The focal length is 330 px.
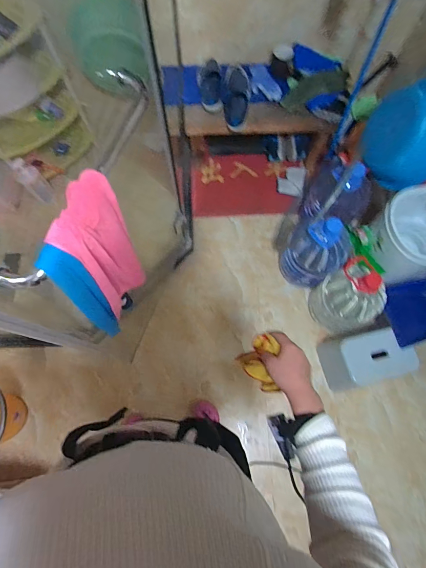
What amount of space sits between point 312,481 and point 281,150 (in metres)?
1.59

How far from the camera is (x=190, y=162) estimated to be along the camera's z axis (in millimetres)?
1710

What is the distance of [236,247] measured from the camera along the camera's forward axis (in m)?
1.59

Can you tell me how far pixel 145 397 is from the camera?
4.504 ft

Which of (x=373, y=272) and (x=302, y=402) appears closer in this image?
(x=302, y=402)

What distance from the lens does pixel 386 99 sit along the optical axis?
1.27m

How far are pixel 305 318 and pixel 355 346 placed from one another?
0.875 feet

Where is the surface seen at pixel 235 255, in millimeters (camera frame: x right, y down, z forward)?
(110, -137, 1583)

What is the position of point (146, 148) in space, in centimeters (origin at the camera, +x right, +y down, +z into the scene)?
(-30.8, -62.7, 151.3)

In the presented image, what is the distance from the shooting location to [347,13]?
4.291 feet

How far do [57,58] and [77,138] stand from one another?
16.72 inches

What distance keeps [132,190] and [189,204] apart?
285mm

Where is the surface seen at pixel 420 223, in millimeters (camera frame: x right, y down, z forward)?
(873, -255, 1379)

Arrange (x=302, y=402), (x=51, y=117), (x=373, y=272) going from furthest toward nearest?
(x=51, y=117)
(x=373, y=272)
(x=302, y=402)

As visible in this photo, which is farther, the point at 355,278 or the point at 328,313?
the point at 328,313

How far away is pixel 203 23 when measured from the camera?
4.324 ft

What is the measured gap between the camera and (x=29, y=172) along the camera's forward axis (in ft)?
4.86

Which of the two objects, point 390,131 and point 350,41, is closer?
point 390,131

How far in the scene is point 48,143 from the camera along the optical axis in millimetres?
1550

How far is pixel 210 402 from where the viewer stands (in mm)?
1402

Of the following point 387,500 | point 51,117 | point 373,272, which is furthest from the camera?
point 51,117

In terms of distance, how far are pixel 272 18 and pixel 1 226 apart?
1556 millimetres

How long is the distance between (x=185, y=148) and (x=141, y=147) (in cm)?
20.6
